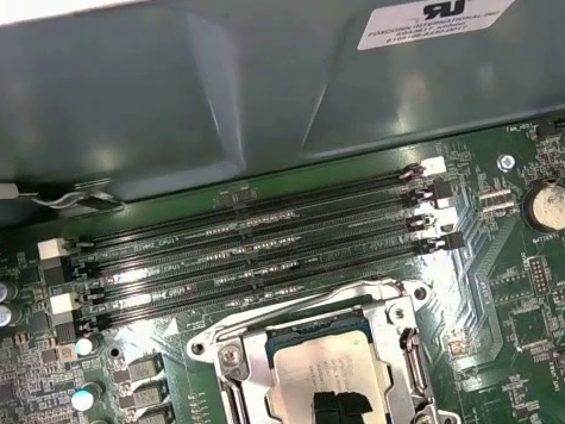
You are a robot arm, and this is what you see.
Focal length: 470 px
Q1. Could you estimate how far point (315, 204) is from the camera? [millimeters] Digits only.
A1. 196

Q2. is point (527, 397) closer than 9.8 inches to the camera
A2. Yes

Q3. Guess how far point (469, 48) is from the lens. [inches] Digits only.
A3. 4.3

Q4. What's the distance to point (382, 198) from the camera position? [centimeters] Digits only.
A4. 19.7

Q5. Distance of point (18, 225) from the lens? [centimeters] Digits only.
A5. 19.0

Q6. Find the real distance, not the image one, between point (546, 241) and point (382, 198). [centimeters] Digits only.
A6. 7.7

